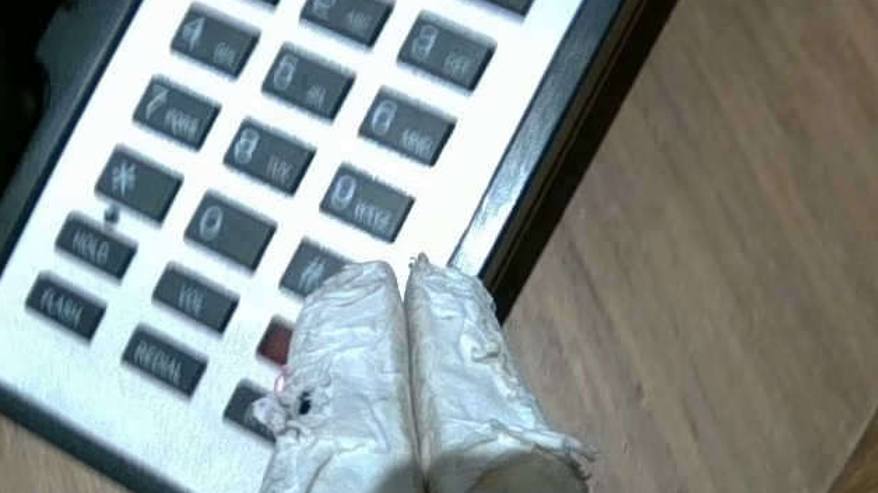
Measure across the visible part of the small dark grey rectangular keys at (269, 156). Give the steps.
Actual size ≈ 1.5 cm
Endpoints: (232, 139), (304, 172)
Size in pixels = √((304 - 232)² + (172 - 139)²) = 79 px
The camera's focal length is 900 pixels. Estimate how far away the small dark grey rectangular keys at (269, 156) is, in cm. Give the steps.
Depth = focal length · actual size / size in pixels = 900 · 1.5 / 79 = 17.1 cm
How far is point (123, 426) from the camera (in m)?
0.162
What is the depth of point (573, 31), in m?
0.155
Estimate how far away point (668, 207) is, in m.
0.191
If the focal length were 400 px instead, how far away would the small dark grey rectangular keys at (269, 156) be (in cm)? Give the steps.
Depth = focal length · actual size / size in pixels = 400 · 1.5 / 79 = 7.6 cm
